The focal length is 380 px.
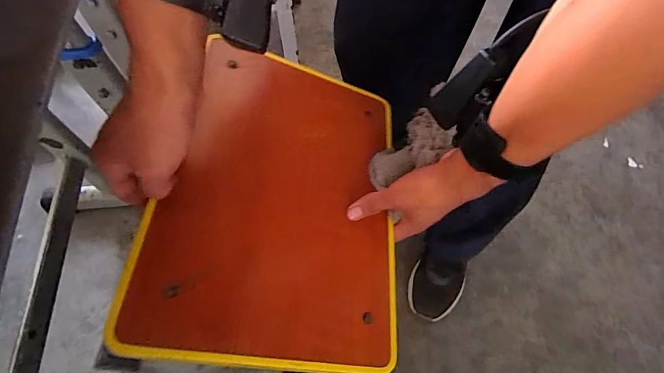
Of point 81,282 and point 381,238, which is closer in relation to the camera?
point 381,238

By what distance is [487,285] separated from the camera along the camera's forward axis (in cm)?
81.6

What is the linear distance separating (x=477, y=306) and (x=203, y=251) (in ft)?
2.149

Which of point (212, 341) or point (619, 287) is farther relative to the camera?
point (619, 287)

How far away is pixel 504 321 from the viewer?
0.779 metres

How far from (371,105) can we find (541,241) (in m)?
0.591

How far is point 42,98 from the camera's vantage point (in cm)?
32.5

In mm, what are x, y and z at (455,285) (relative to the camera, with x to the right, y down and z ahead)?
(253, 200, 759)

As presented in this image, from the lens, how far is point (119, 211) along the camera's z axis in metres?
0.911

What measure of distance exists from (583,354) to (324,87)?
2.423ft

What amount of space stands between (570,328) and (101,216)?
1.043 m

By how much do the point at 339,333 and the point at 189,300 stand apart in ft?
0.431

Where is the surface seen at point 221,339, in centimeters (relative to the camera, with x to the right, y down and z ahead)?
(-8.5, 12.0, 30.6)

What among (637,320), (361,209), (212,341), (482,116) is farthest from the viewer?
(637,320)

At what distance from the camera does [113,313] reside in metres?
0.290

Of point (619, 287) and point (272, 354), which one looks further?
point (619, 287)

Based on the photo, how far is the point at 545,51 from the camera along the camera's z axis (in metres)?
0.220

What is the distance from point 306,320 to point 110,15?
0.592 m

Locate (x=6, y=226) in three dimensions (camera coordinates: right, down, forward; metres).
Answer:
(-0.221, 0.027, 0.279)

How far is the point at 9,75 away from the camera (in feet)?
0.979

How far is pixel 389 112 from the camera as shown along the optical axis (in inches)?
20.02

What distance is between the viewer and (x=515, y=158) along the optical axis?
25.9cm

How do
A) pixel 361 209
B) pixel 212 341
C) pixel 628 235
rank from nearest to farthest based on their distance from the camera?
pixel 212 341 < pixel 361 209 < pixel 628 235
